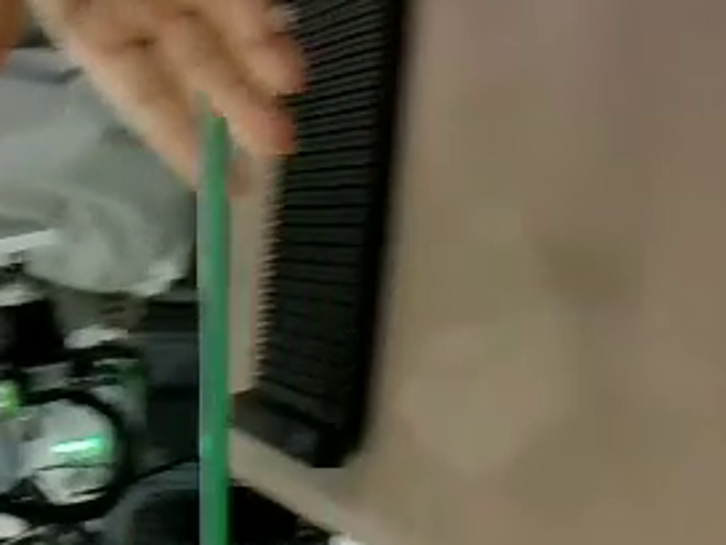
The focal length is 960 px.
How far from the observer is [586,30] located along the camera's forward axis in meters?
0.587

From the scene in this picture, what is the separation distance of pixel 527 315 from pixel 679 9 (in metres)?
0.217

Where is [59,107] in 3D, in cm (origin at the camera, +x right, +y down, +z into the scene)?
(-47.0, -26.6, 144.5)

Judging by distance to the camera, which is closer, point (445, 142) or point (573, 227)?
point (573, 227)

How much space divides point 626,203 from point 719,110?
8.4cm

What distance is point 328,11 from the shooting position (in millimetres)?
836

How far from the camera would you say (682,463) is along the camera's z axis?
1.635ft

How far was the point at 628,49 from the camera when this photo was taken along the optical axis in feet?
1.821

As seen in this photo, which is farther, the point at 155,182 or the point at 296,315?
the point at 155,182

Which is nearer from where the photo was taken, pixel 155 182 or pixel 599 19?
pixel 599 19

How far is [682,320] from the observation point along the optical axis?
51.1cm

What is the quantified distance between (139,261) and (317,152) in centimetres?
83.6

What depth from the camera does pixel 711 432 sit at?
48.5 cm

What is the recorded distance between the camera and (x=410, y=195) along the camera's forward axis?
0.746 meters

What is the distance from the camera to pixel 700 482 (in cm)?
48.7

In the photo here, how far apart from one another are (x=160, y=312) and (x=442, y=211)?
1236 mm

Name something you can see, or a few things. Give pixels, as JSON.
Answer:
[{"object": "PCB", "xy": [211, 408]}]

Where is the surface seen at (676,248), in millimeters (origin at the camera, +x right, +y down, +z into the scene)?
(176, -15, 518)
